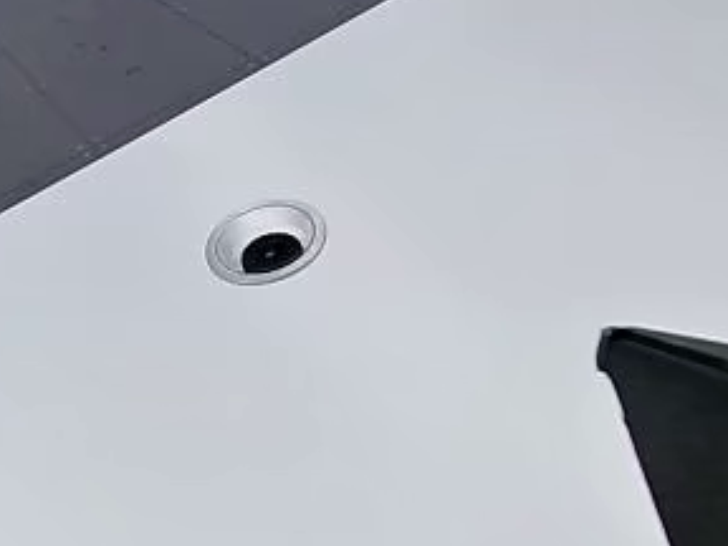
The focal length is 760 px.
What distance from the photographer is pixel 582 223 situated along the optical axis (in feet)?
1.192

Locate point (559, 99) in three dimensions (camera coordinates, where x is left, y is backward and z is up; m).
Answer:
(-0.106, -0.442, 0.094)

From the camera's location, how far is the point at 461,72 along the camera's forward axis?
48.4 cm

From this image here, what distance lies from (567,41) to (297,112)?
167 mm

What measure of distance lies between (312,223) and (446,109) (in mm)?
115

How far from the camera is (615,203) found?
0.370 meters

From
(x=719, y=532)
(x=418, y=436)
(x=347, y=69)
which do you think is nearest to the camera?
(x=719, y=532)

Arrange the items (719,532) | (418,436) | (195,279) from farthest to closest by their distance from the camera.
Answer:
(195,279) → (418,436) → (719,532)

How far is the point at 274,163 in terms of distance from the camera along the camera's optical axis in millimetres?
451

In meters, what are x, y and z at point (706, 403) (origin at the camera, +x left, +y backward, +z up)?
(-0.034, -0.080, -0.013)

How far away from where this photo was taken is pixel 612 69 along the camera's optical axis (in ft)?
1.490

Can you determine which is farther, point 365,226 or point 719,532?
point 365,226

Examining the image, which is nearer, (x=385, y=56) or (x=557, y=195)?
(x=557, y=195)

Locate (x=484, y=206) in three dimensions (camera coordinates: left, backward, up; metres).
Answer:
(-0.058, -0.386, 0.032)

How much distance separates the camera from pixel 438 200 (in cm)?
39.6

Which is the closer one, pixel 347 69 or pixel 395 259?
pixel 395 259

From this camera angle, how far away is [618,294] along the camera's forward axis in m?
0.326

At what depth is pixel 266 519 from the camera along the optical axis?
0.897 feet

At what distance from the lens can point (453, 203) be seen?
1.287ft

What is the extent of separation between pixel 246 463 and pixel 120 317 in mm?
124

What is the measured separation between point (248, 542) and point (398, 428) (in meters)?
0.071

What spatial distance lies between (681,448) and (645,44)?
1.399ft

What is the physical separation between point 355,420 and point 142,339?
12.2 centimetres
